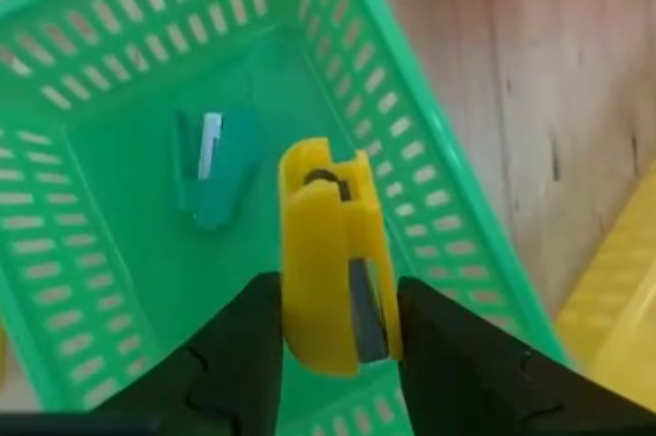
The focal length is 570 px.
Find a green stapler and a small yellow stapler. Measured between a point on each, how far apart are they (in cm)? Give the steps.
Green stapler: at (213, 164), depth: about 18.2 cm
Small yellow stapler: at (329, 255), depth: about 8.6 cm
Difference in the image plane: about 3.6 cm
Depth difference = 18.2 - 8.6 = 9.6 cm
Distance = sqrt(difference in the image plane^2 + depth difference^2) = sqrt(3.6^2 + 9.6^2) = 10.3 cm
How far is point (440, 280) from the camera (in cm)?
17.1
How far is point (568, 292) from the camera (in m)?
0.184
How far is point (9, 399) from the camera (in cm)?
18.5
